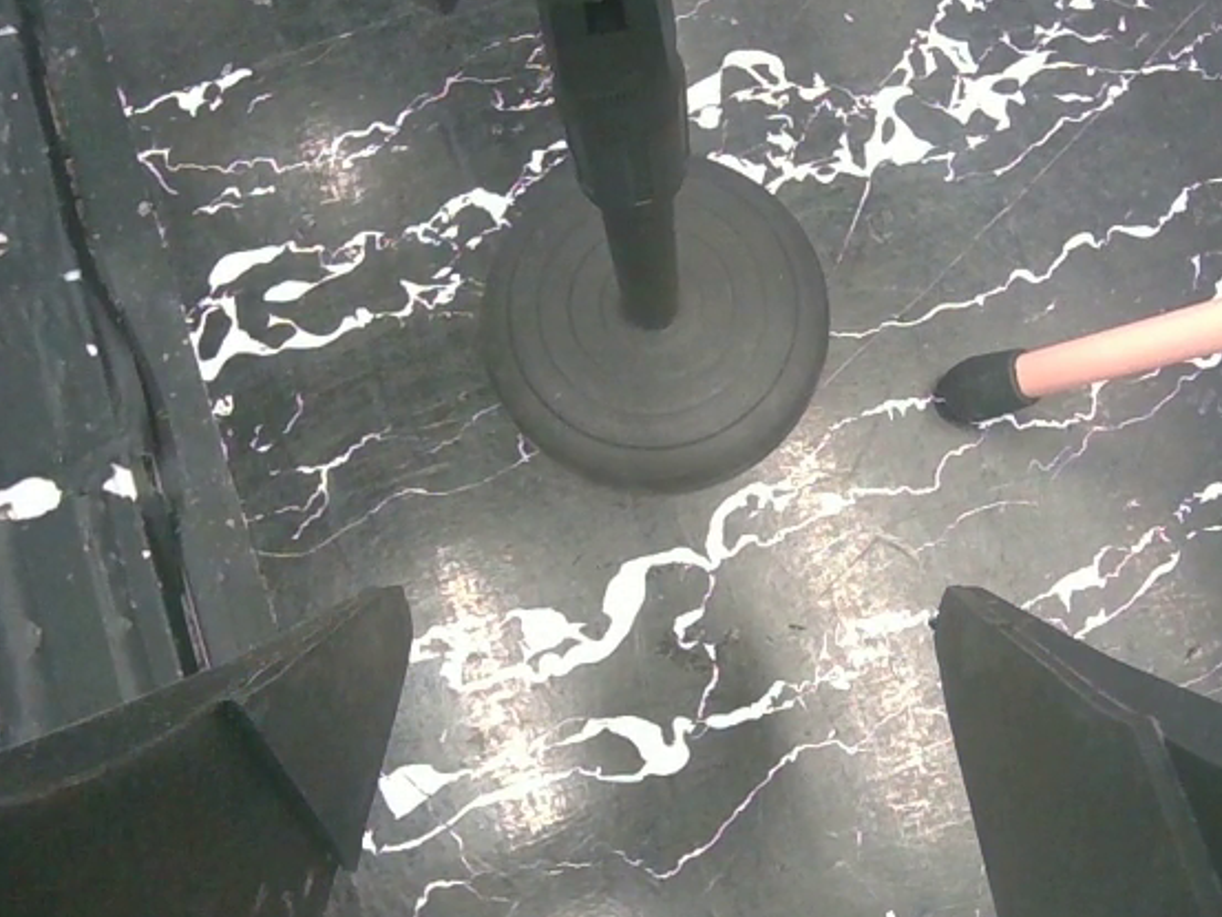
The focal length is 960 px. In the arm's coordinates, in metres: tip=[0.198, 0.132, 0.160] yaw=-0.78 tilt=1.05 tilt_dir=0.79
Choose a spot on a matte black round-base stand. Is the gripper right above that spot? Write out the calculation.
Matte black round-base stand: pixel (657, 306)
Where the gripper would land: (675, 629)
Offset right in the image: about -0.004 m
Offset up in the image: about 0.094 m
Image right, in the arm's axes = (cos(yaw), sin(yaw)) = (cos(-0.78), sin(-0.78)) = (0.711, -0.703)
Image up, in the arm's axes = (-sin(yaw), cos(yaw)) = (0.703, 0.711)
Move = offset right * image right + offset up * image up = -0.004 * (0.711, -0.703) + 0.094 * (0.703, 0.711) = (0.063, 0.070) m
New position = tip + move = (0.198, 0.132) + (0.063, 0.070) = (0.261, 0.202) m
Length of the move = sqrt(0.063^2 + 0.070^2) = 0.094 m
Lined up (within 0.02 m)? 0.094 >= 0.02, so no
